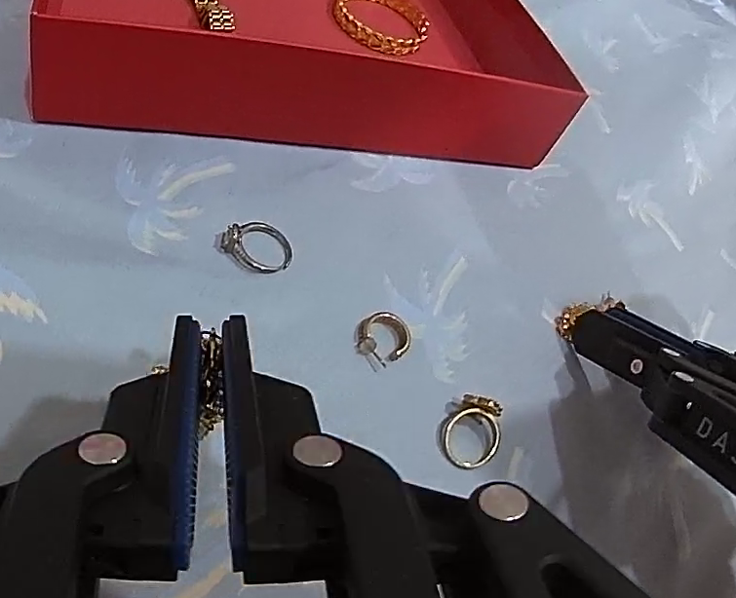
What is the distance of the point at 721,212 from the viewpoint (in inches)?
14.34

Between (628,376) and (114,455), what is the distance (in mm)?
190

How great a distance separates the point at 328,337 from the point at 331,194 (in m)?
0.064

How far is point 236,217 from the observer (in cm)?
20.9

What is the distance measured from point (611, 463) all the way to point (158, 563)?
19.6 centimetres

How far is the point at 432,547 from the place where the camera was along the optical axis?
0.075 metres

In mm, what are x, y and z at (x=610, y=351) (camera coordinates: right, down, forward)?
(94, 23, 219)

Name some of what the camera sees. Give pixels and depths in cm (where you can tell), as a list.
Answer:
- stone (471, 427): 20.3 cm
- thin gold chain (211, 373)
- small gold hoop (383, 336)
- silver ring (259, 246)
- gold bangle (378, 19)
- red box (289, 110): 22.1 cm

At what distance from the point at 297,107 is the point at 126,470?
6.90 inches

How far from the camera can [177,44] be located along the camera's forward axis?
0.181 metres

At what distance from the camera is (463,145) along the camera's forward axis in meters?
0.265

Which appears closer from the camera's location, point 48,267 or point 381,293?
point 48,267

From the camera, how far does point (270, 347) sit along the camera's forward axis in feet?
0.619

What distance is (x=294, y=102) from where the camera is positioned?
0.715 ft

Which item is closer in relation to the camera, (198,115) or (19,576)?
(19,576)

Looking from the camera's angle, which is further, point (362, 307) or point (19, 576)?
point (362, 307)

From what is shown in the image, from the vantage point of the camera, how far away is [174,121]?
0.211 meters

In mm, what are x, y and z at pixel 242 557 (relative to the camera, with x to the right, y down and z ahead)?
(-14, 34, 71)
